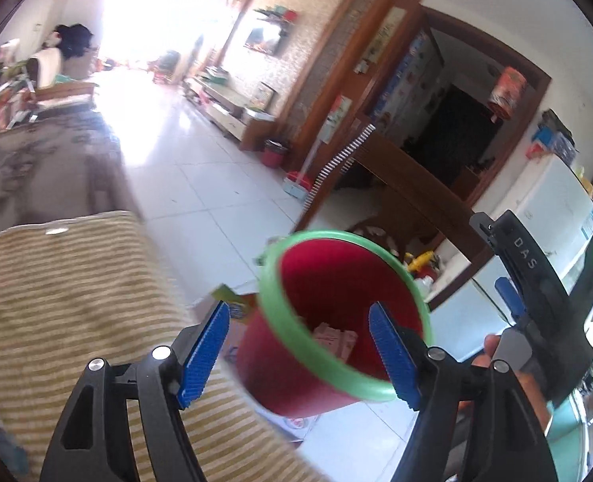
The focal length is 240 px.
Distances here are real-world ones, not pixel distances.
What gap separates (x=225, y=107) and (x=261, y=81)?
55.4cm

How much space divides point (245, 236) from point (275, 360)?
1.286m

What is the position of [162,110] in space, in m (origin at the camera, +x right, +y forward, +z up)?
(-1.691, 2.432, 1.652)

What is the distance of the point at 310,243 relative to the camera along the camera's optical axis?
0.340 meters

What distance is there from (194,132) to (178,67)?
2.616 meters

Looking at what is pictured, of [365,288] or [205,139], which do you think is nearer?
[365,288]

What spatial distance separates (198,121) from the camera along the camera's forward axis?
2.571 meters

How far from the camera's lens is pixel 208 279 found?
3.730 feet

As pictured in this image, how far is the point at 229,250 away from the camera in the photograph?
1.346 meters

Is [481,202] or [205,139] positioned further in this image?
[205,139]

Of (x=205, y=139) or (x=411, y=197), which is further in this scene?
(x=205, y=139)

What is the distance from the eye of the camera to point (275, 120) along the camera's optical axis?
241.4 centimetres

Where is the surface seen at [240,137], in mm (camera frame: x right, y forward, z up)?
(-589, 2358, 1079)

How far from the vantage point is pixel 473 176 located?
1.963 m

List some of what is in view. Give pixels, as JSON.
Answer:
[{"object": "striped yellow cloth", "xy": [81, 294]}]

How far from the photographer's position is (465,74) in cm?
227.6

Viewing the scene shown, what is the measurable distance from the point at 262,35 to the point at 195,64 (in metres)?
1.893

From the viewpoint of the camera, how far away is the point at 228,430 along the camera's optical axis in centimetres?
15.1
